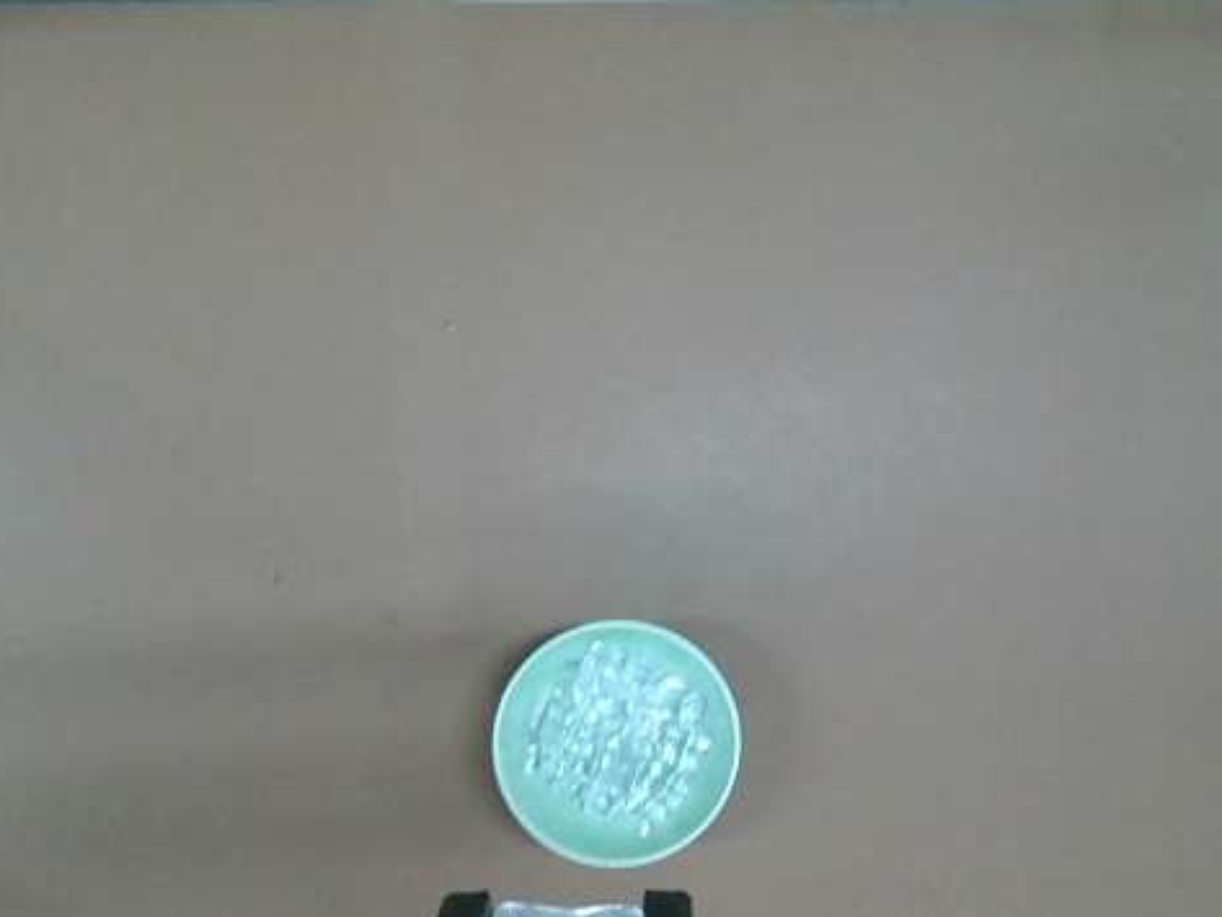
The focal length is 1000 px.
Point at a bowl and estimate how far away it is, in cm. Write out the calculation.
Location: (512, 737)
Edges: (492, 743), (740, 743)
Size in pixels = 740 - 492 = 248 px
Actual size ~ 13.7 cm
Depth = focal length * actual size / size in pixels = 1000 * 13.7 / 248 = 55.2 cm
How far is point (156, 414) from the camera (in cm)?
57.2
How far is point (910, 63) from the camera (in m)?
0.583
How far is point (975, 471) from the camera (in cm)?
59.6
